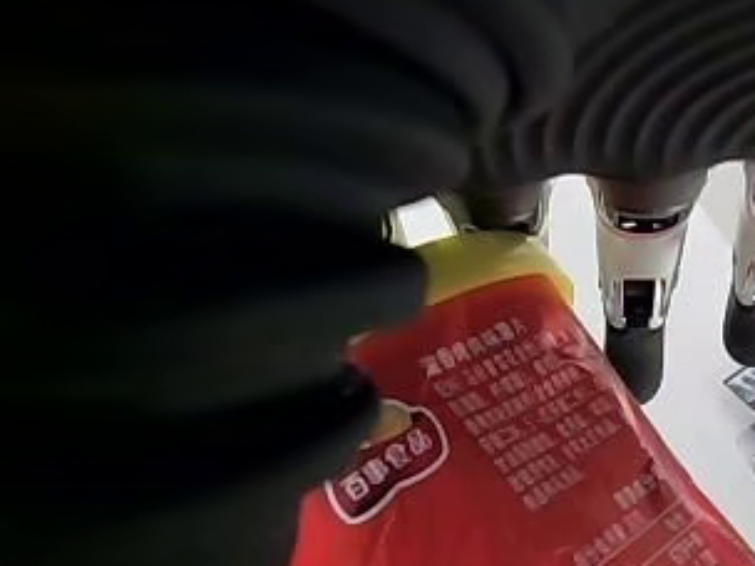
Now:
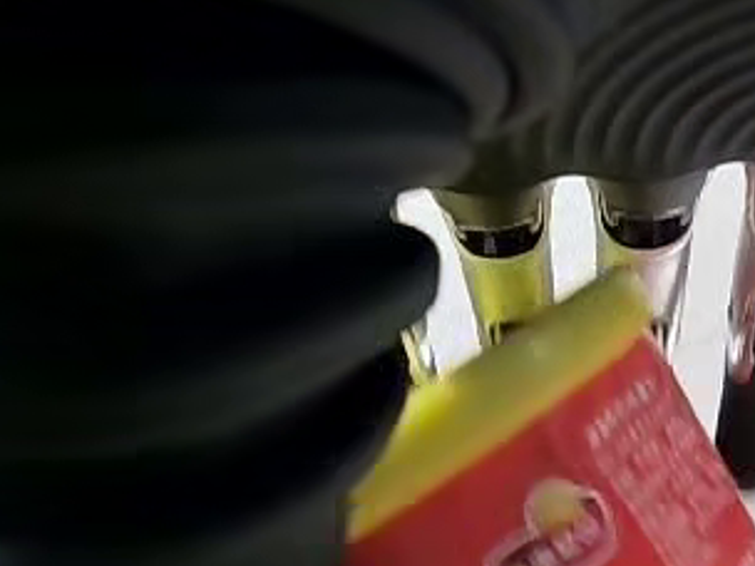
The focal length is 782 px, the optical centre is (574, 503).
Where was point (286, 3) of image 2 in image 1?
on the gripper
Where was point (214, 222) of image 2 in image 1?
on the gripper
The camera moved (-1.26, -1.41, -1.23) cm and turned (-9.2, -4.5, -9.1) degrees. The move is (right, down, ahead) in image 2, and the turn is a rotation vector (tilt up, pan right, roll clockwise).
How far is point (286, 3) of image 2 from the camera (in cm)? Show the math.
Same point in image 1: it moves with the camera, so can't triangulate
Estimated depth ≈ 5.1 cm
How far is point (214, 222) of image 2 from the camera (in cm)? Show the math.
Same point in image 1: it moves with the camera, so can't triangulate
Estimated depth ≈ 5.5 cm
